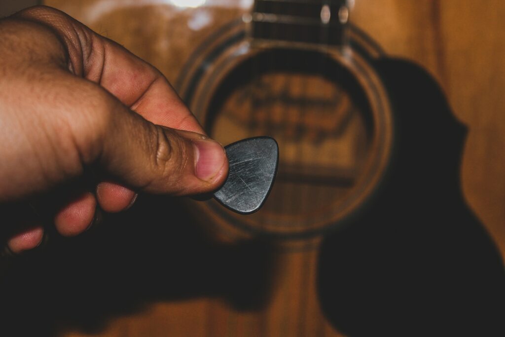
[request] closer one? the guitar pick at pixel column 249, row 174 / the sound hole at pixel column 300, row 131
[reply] the guitar pick
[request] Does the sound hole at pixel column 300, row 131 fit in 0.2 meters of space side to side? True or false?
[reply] true
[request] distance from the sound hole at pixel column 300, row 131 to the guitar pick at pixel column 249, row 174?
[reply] 5.7 inches
